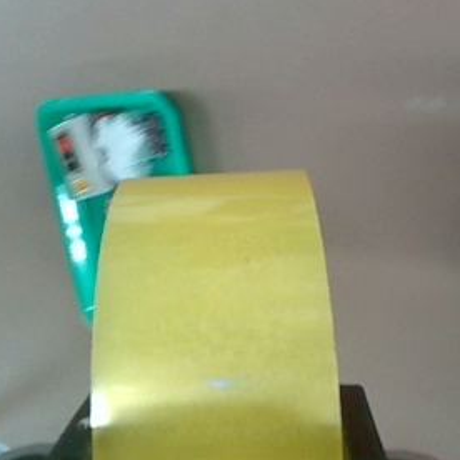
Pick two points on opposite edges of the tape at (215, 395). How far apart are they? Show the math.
Real span: about 5.0 cm
Edge pixels: (94, 383), (335, 374)
Apparent span = sqrt((335 - 94)^2 + (383 - 374)^2) = 241 px
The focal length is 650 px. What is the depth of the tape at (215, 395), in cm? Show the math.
Depth = focal length * real span / apparent span = 650 * 5.0 / 241 = 13.5 cm
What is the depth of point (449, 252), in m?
0.584
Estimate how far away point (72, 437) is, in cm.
13.0
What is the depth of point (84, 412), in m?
0.143
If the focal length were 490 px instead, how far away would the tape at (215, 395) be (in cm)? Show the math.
Depth = focal length * real span / apparent span = 490 * 5.0 / 241 = 10.2 cm
